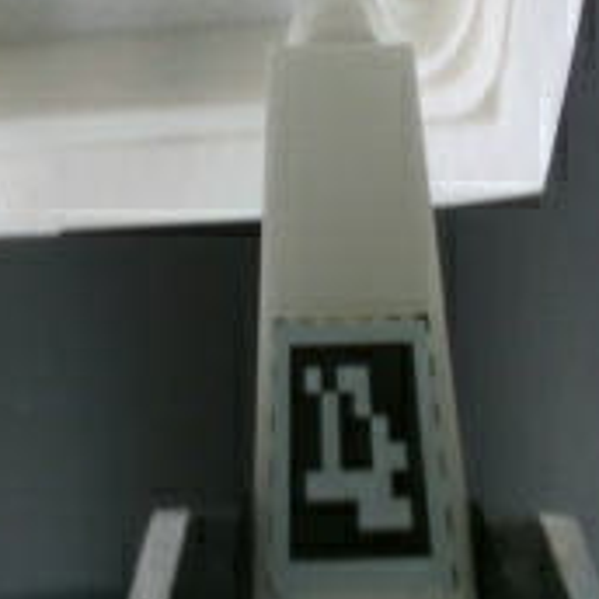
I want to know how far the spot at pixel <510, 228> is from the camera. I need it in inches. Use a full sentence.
The camera is separated from the spot at pixel <510, 228> by 9.4 in.
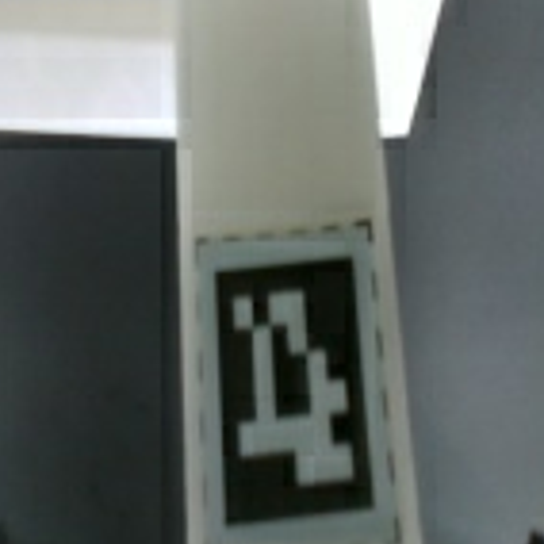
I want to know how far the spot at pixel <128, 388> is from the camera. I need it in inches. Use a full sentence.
The camera is separated from the spot at pixel <128, 388> by 11.5 in.
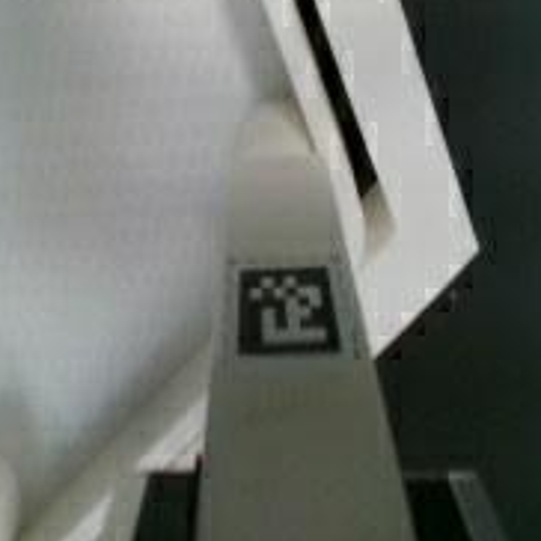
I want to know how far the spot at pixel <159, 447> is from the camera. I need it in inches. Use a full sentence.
The camera is separated from the spot at pixel <159, 447> by 6.8 in.
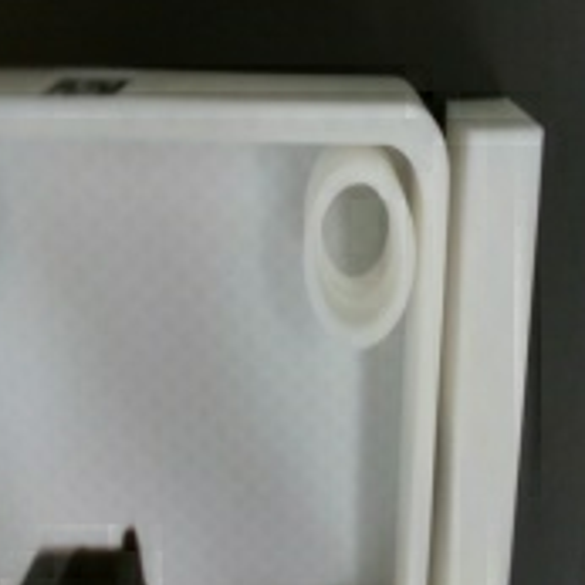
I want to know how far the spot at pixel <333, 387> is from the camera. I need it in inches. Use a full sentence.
The camera is separated from the spot at pixel <333, 387> by 7.7 in.
